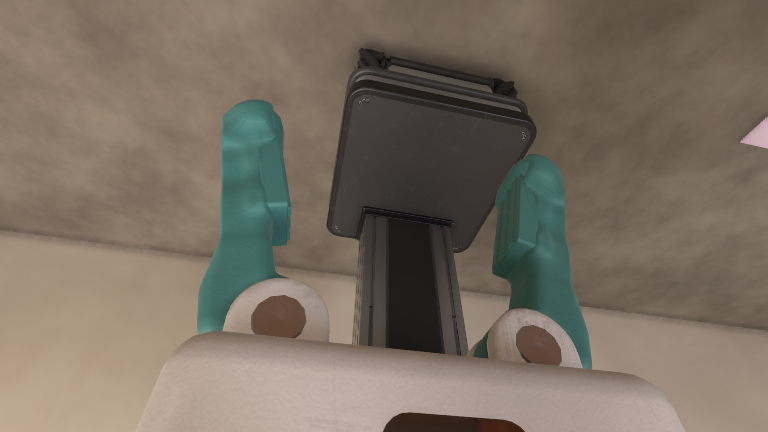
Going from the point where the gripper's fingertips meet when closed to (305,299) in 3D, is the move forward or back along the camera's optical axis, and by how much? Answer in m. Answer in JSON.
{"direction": "back", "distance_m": 0.053}

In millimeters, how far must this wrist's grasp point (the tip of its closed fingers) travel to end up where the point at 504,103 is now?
758

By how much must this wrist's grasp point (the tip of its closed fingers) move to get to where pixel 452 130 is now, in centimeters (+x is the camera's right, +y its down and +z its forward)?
(13.6, -15.6, 63.6)

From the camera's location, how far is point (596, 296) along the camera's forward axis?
1661 mm

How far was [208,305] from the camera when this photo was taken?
0.066 meters

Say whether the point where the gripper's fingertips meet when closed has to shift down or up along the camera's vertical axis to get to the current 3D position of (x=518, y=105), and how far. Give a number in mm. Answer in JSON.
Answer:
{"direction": "up", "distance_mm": 220}

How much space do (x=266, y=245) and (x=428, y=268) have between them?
776 mm

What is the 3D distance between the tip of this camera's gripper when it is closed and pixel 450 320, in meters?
0.688

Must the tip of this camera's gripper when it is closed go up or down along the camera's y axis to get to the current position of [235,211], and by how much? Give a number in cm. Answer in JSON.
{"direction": "down", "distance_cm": 1.9}

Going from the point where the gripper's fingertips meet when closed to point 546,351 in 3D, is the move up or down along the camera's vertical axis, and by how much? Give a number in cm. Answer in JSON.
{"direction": "down", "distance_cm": 4.7}

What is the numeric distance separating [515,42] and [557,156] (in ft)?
1.286

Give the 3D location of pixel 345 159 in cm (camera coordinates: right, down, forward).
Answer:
(-8.5, -12.5, 81.3)

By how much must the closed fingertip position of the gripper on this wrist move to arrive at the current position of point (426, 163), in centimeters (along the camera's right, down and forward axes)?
(9.0, -9.7, 69.7)

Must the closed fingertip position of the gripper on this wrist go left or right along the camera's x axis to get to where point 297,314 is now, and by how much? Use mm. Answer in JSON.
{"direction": "left", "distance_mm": 20}

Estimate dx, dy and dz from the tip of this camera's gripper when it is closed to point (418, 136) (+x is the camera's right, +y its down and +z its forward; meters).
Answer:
(0.067, -0.146, 0.647)

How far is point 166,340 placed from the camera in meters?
1.228

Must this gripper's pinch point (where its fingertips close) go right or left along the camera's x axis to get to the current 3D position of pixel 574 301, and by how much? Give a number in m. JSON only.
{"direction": "right", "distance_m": 0.039}

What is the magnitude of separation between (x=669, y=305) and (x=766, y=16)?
1.327 m

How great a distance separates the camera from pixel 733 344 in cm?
176.6

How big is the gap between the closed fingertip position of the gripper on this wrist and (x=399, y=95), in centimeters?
62.0
